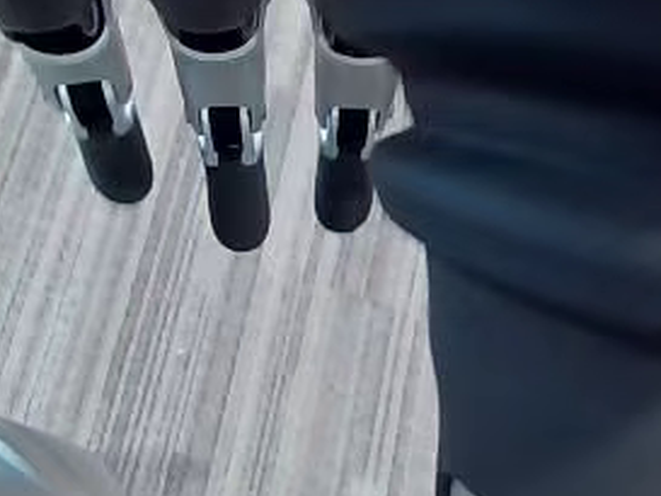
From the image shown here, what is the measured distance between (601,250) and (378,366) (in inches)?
20.74

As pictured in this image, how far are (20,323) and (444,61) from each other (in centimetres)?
49.3

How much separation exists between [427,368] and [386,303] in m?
0.063

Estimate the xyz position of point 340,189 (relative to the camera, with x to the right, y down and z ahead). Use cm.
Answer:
(0.2, -1.4, 17.8)

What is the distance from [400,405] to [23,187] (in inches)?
12.47

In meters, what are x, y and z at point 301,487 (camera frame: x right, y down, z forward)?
(-0.022, 0.176, 0.523)

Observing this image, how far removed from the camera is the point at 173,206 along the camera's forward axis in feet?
1.829

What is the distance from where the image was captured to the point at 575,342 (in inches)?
2.27

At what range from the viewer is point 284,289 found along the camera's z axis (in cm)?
56.5

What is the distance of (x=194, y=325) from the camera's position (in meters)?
0.535

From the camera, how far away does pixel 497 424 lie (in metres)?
0.068

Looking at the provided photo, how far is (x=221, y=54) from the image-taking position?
5.51 inches

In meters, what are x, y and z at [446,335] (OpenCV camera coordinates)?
(0.011, 0.008, 0.069)

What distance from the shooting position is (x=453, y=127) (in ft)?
0.207

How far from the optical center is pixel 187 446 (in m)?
0.507

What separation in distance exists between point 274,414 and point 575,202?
1.635 feet

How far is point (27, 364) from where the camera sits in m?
0.492

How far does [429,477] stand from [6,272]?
34.0 centimetres
